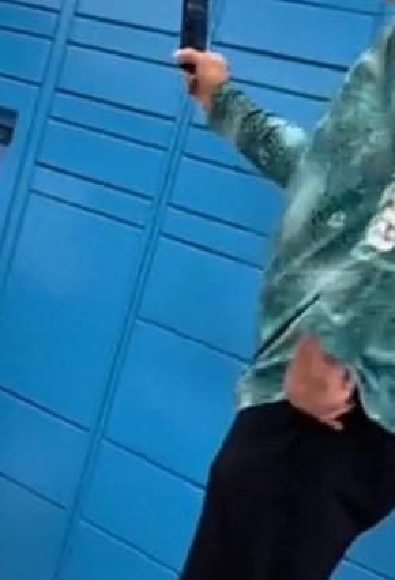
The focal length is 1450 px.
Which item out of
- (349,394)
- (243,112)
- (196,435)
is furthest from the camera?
(196,435)

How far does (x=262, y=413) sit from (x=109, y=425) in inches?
34.0

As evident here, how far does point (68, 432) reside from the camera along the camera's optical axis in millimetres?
2521

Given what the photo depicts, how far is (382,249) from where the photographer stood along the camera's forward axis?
148 centimetres

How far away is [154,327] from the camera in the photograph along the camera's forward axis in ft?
7.94

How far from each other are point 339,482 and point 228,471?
0.41 feet

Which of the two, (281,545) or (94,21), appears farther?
(94,21)

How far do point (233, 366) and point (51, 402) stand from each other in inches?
16.8

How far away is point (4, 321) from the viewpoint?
2.64 meters

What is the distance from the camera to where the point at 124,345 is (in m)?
2.46

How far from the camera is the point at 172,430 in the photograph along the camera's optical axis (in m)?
2.37

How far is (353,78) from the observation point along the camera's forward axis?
63.8 inches

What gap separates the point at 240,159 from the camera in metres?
2.33

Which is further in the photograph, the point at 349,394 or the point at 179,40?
the point at 179,40

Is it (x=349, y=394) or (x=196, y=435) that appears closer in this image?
(x=349, y=394)

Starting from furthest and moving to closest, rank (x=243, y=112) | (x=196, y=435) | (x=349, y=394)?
1. (x=196, y=435)
2. (x=243, y=112)
3. (x=349, y=394)

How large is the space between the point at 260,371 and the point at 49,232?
1.03 m

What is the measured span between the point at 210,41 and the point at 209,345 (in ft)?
1.65

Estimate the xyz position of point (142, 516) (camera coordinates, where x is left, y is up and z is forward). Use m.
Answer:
(0.09, -0.38, 2.39)

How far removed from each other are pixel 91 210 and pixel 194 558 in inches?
40.9

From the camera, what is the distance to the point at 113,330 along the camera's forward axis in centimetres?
249

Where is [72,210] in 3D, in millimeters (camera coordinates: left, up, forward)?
(220, 140, 2574)

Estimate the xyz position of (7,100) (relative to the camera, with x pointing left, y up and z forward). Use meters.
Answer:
(0.35, 0.35, 2.70)
